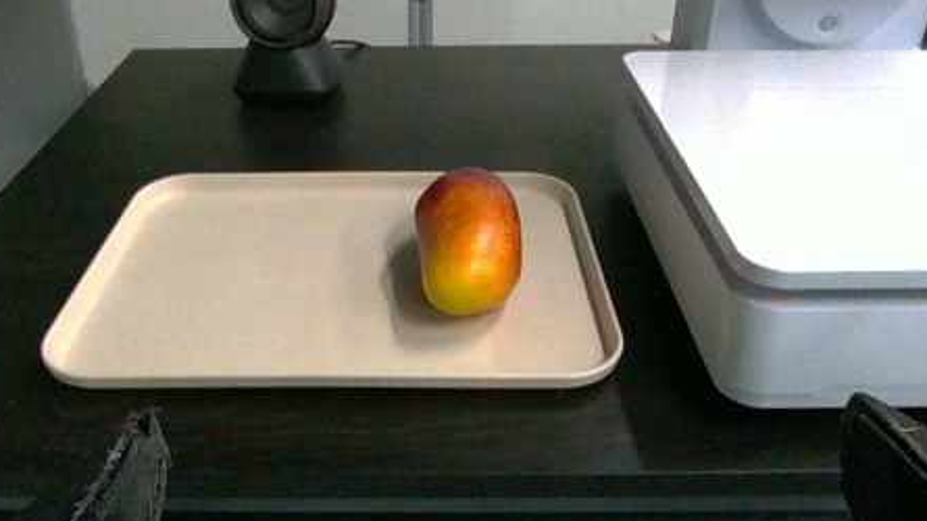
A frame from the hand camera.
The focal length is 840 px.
Give your best guess for how wide the dark red mango at pixel (467, 240) is.
a. 1.6 centimetres
b. 5.8 centimetres
c. 3.0 centimetres
d. 11.1 centimetres

b

Calculate the distance from the dark red mango at pixel (467, 240) to the flat beige tray at pixel (261, 282).
a. 6.8 centimetres
b. 13.4 centimetres

b

Work out which of the flat beige tray at pixel (261, 282) and the round black scanner at pixel (284, 23) is closer to the camera.
a. the round black scanner
b. the flat beige tray

b

